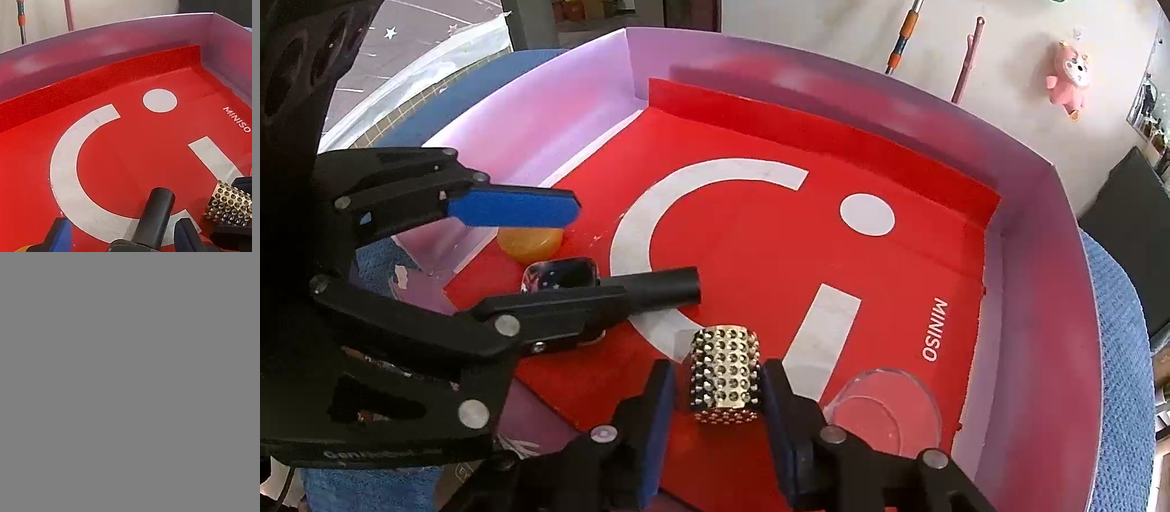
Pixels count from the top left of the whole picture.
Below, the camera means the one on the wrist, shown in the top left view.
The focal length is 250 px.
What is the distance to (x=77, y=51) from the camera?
20.9cm

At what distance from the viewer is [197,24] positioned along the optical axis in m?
0.247

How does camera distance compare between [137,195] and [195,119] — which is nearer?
[137,195]

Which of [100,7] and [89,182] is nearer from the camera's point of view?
[89,182]

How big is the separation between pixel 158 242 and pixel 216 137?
0.111 m

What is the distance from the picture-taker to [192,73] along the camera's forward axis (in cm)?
25.9

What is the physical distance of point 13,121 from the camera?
0.668 ft

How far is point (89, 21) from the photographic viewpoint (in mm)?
1264

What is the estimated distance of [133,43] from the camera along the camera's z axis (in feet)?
0.749

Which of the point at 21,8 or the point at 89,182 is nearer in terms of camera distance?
the point at 89,182

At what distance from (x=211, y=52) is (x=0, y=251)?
275mm

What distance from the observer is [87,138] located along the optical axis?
0.198 m

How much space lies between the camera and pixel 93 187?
0.166 meters

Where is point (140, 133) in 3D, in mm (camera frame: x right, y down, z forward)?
(12, 6, 202)

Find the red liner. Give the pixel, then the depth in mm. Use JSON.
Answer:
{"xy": [123, 129], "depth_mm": 205}

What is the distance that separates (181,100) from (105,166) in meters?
0.102

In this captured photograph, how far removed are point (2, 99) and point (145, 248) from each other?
171 millimetres

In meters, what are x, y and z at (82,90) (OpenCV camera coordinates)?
(-0.040, -0.033, 0.224)
